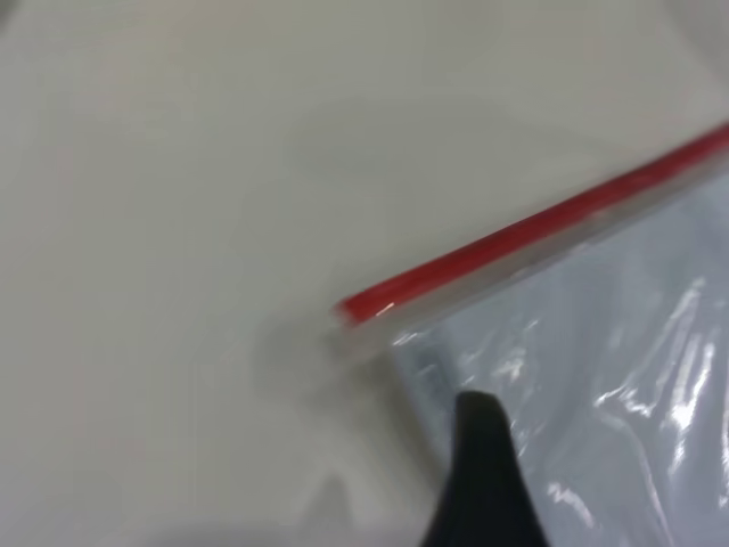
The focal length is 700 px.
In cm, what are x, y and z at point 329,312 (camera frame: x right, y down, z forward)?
(-1.5, 1.1, 25.1)

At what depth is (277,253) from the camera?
262 mm

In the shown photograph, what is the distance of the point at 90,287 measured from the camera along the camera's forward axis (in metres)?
0.249

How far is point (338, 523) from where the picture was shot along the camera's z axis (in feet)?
0.734

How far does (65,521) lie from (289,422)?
0.073 meters

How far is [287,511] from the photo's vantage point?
0.223 metres

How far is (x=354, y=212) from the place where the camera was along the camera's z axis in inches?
10.72

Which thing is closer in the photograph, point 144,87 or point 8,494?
point 8,494

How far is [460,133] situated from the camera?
28.9cm

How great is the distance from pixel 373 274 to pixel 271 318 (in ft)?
0.136

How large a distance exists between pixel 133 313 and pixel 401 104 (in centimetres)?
13.6

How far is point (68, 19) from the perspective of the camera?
0.287 meters

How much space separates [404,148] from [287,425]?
0.122 metres

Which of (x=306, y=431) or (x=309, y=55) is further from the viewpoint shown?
(x=309, y=55)

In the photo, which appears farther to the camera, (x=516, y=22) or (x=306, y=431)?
(x=516, y=22)

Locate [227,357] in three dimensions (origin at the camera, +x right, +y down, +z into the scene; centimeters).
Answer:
(-5.1, 2.7, 24.5)

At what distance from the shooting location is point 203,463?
23.1 cm

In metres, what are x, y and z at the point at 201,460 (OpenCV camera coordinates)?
(-0.056, 0.059, 0.231)

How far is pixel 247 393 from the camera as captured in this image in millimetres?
241

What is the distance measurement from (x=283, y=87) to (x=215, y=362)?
119mm

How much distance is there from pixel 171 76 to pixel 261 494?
169 millimetres
